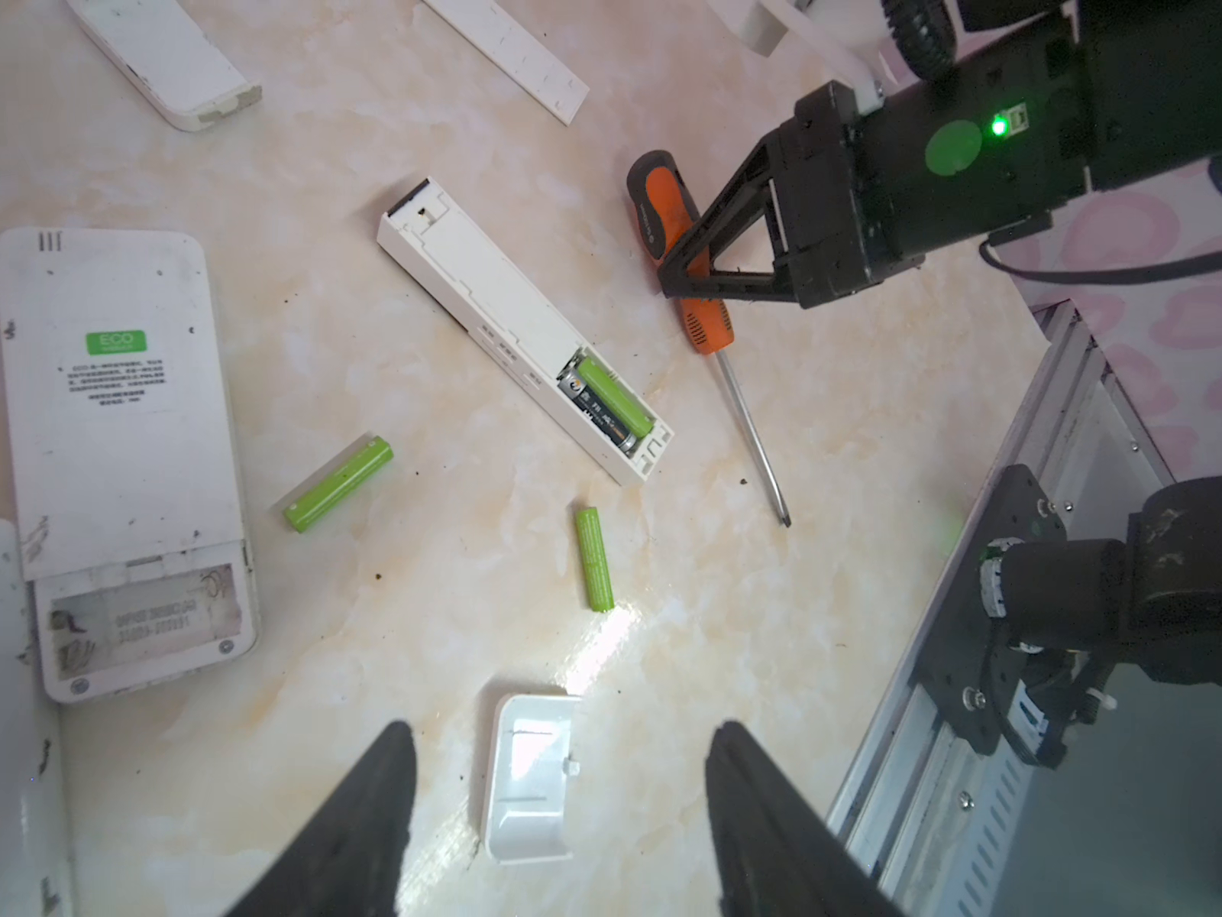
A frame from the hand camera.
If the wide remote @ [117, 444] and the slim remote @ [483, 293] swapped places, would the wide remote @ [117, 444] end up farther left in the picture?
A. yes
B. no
B
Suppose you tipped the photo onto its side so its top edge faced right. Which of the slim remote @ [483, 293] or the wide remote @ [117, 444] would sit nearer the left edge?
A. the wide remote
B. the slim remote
A
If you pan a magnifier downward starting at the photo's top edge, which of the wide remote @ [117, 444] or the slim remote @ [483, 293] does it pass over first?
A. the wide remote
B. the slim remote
B
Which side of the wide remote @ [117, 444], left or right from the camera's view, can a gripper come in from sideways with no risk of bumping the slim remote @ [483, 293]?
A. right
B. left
B
